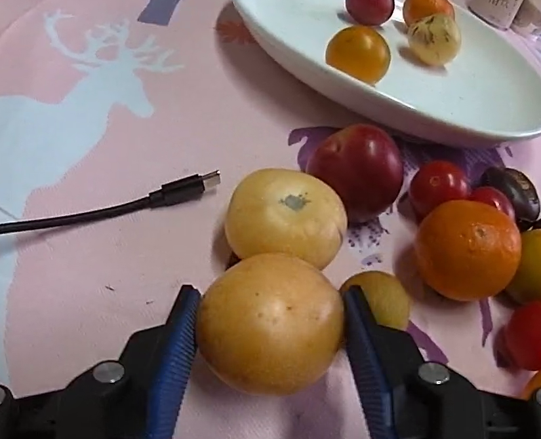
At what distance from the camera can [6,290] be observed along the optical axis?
0.402 ft

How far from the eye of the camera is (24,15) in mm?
219

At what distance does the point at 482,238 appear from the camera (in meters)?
0.138

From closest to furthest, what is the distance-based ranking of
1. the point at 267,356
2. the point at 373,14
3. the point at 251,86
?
1. the point at 267,356
2. the point at 251,86
3. the point at 373,14

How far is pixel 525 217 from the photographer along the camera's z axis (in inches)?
7.20

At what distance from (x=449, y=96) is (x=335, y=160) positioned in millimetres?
155

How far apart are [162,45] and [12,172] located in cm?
13.0

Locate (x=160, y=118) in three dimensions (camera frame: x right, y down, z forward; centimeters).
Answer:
(-5.5, -5.1, 19.3)

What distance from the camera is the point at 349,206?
0.161 meters

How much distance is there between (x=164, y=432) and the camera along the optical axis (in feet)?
0.244

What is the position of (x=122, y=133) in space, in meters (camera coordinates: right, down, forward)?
(-0.071, -0.040, 0.180)

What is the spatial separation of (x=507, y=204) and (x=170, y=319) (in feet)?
0.532

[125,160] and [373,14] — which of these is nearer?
[125,160]

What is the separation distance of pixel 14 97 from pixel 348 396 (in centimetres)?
21.0

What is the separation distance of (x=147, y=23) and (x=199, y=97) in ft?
0.304

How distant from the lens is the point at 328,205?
141mm

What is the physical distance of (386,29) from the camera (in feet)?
0.997

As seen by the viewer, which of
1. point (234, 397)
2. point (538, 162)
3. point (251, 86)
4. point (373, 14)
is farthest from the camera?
point (373, 14)

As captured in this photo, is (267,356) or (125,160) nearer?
(267,356)

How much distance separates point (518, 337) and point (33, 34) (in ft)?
1.028

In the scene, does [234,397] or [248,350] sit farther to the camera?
[234,397]

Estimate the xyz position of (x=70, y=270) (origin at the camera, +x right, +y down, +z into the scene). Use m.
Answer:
(-0.073, 0.020, 0.135)

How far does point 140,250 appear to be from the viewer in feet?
0.484
